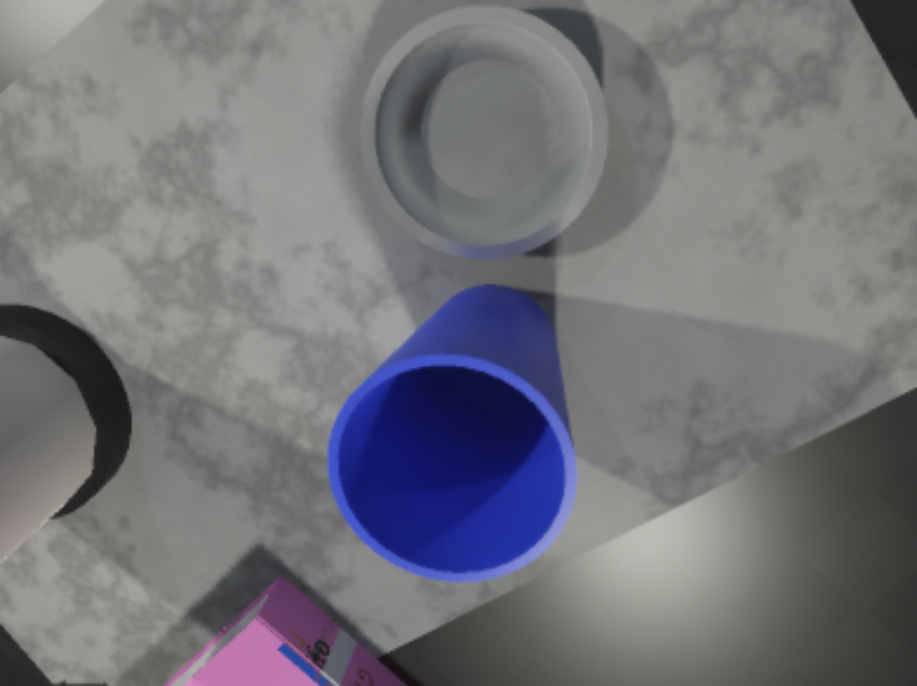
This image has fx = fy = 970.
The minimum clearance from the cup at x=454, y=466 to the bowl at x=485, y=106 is 1.3 cm.
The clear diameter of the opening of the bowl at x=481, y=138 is 7.1 cm.
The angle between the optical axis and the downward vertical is 21°.
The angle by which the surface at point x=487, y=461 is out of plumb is 6°.
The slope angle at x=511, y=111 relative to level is 0°.
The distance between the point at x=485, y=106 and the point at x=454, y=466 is 12.2 cm.
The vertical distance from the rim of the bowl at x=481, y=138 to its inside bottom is 1.9 cm.
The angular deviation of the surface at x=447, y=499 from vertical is 6°.
